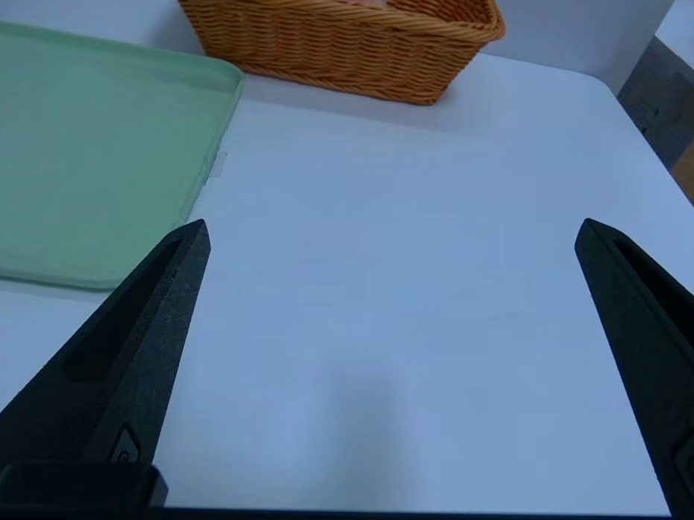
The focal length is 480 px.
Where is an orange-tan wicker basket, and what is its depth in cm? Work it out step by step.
Location: (390, 53)
Endpoints: (202, 44), (484, 44)
Span in pixels = 484 − 202 = 282 px
Real span ≈ 24.9 cm
Depth = focal length × real span ÷ span in pixels = 480 × 24.9 ÷ 282 = 42.4 cm
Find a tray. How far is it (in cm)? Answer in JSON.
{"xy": [46, 131], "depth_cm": 34.0}
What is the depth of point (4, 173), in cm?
30.5
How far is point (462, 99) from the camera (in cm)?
49.3
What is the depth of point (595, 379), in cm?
27.5
